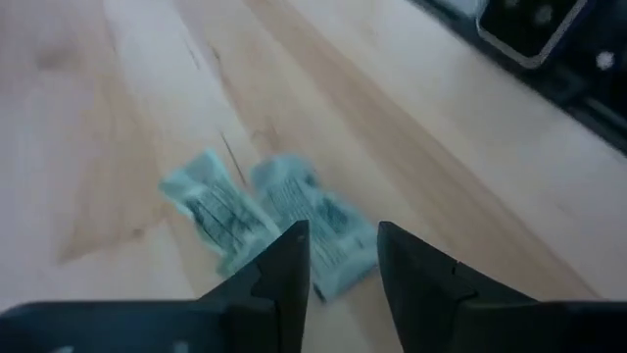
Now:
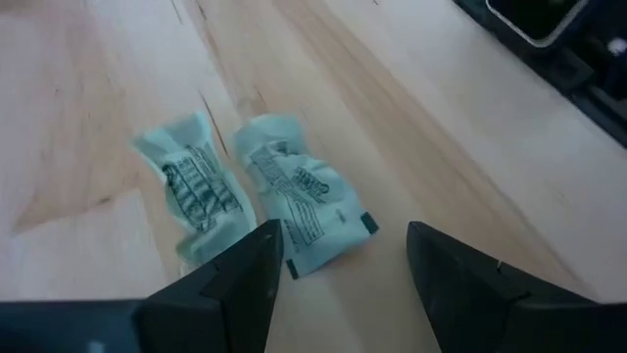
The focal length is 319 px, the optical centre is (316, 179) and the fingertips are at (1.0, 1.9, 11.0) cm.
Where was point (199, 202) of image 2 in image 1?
[224, 227]
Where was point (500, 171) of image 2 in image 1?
[500, 183]
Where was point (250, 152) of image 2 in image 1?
[265, 186]
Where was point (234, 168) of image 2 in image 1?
[252, 192]
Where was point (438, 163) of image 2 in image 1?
[442, 181]
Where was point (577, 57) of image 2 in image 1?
[570, 71]
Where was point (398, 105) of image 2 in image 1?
[401, 130]
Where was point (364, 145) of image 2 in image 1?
[373, 173]
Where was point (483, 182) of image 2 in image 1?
[485, 195]
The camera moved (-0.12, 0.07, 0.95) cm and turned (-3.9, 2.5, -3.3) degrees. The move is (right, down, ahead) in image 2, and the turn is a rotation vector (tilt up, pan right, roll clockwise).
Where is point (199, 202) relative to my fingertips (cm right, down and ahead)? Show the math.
In image 1: (224, 227)
Lens distortion: small
Without the rotation = (224, 227) rotated by (3.9, -2.5, 3.3) degrees = (207, 200)
Disparity in x = 207 - 199 = 8 px, too small to triangulate
Estimated depth ≈ 10.8 cm
Right of the camera = (x - centre x) * depth / focal length = (199 - 316) * 10.8 / 319 = -4.0 cm
Down from the camera = (y - centre y) * depth / focal length = (202 - 179) * 10.8 / 319 = 0.8 cm
From the fingertips = (right, down, depth) - fingertips = (-4.0, 0.8, 10.8) - (1.0, 1.9, 11.0) = (-5.0, -1.1, -0.2) cm
Between the fingers? maybe
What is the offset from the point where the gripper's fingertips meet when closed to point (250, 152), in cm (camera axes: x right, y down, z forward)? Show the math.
In image 1: (265, 186)
Lens distortion: small
Without the rotation = (265, 186) rotated by (3.9, -2.5, 3.3) degrees = (251, 161)
Disparity in y = 161 - 152 = 9 px, too small to triangulate
Estimated depth ≈ 11.4 cm
Right of the camera = (x - centre x) * depth / focal length = (250 - 316) * 11.4 / 319 = -2.4 cm
Down from the camera = (y - centre y) * depth / focal length = (152 - 179) * 11.4 / 319 = -1.0 cm
From the fingertips = (right, down, depth) - fingertips = (-2.4, -1.0, 11.4) - (1.0, 1.9, 11.0) = (-3.4, -2.9, 0.4) cm
Between the fingers? no
